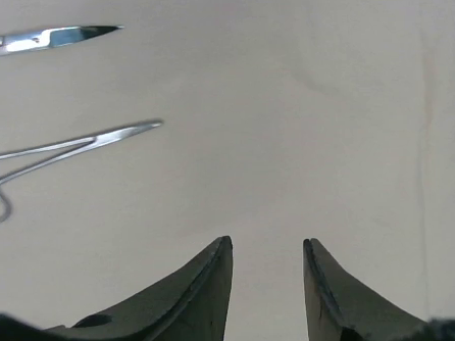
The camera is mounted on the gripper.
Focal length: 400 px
Operator: Is the instrument seen at 99,139 found on the right side of the jaws from the camera's view?
Robot: No
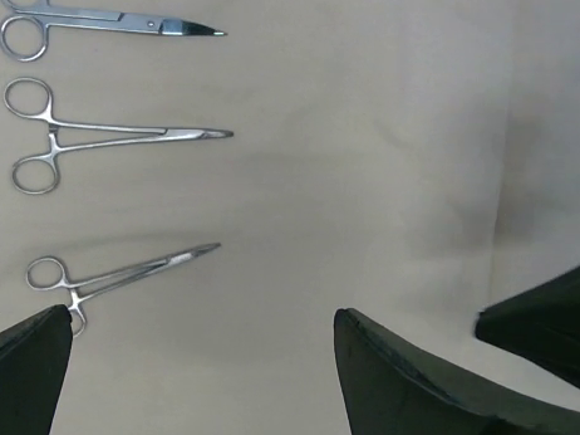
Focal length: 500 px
Operator: Is the instrument seen at 152,135 found on the right side of the jaws from the camera's view?
Robot: No
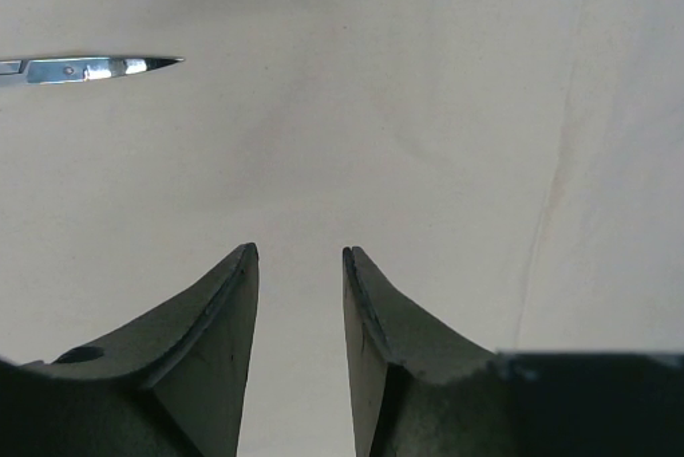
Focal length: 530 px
Operator: Is the instrument found on the right side of the jaws from the camera's view?
Robot: No
